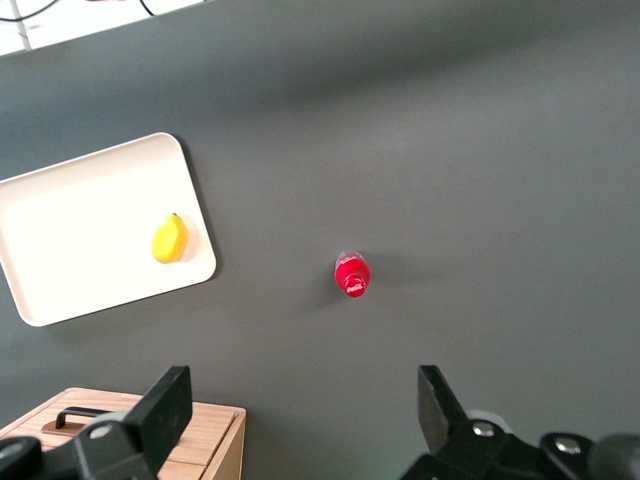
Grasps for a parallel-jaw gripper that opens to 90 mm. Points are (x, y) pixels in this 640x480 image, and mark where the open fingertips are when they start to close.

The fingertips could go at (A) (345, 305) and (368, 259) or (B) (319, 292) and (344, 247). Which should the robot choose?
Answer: A

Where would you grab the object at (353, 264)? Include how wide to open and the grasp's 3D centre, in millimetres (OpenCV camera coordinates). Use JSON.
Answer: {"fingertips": [[329, 283], [370, 272]], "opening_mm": 58, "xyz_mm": [35, 52, 537]}

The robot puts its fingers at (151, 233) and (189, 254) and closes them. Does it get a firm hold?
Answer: Yes

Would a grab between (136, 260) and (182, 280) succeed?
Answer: No

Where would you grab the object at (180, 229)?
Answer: [[148, 234], [195, 242]]

